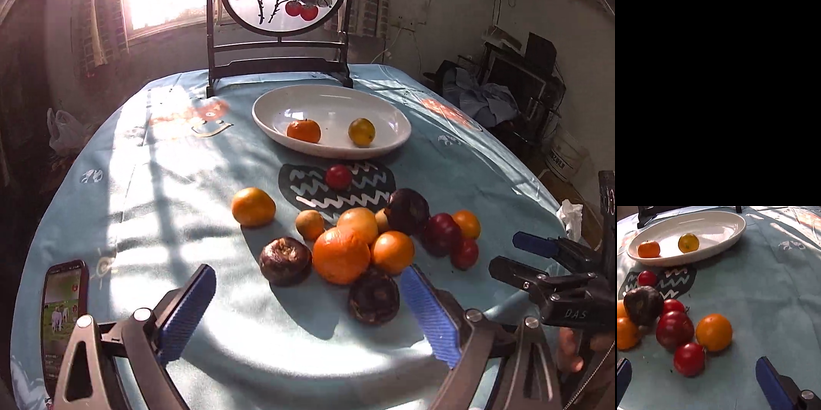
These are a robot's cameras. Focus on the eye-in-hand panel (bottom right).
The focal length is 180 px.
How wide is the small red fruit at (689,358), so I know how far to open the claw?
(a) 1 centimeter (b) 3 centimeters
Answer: b
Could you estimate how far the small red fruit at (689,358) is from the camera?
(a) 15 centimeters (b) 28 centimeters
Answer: a
